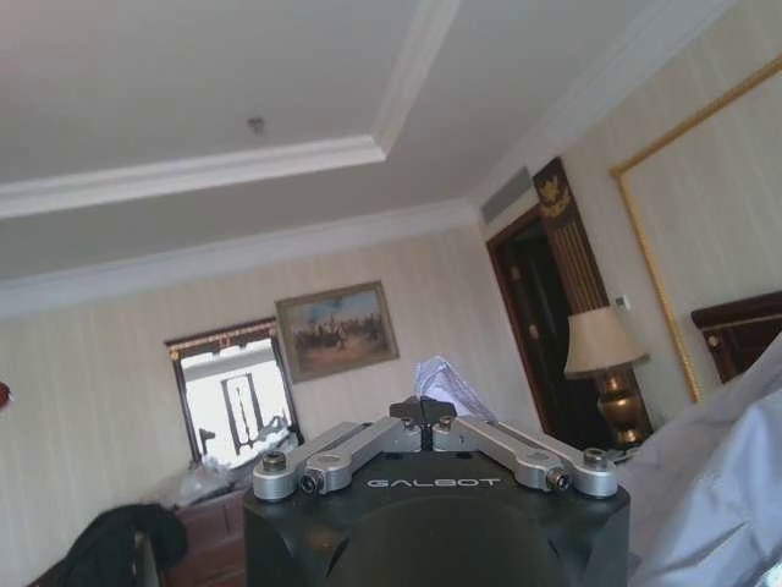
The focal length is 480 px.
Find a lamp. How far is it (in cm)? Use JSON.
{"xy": [604, 350], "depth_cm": 243.9}
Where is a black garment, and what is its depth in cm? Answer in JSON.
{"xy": [111, 538], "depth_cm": 232.8}
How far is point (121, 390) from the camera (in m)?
3.157
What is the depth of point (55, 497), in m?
2.947
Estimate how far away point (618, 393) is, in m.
2.508
